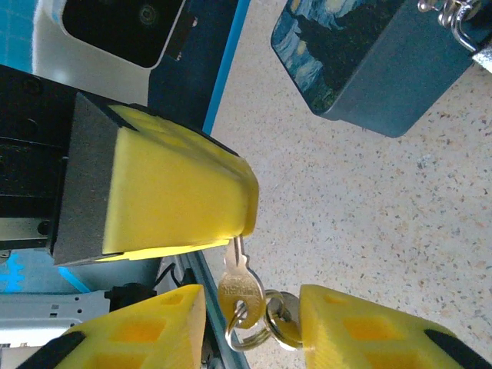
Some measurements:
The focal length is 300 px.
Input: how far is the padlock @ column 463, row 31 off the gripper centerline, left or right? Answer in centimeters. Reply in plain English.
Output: For the fingers to line up with the padlock @ column 463, row 31, the hand should shift 11.2 centimeters to the right.
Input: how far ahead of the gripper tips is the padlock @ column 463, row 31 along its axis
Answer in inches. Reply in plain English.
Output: The axial distance from the jaws to the padlock @ column 463, row 31 is 4.3 inches.
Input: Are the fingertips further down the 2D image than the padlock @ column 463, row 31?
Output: Yes.
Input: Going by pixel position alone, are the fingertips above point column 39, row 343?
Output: Yes.
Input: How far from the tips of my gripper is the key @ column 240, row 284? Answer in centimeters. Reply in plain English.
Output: Measured at the fingertips, my distance to the key @ column 240, row 284 is 1.0 centimeters.
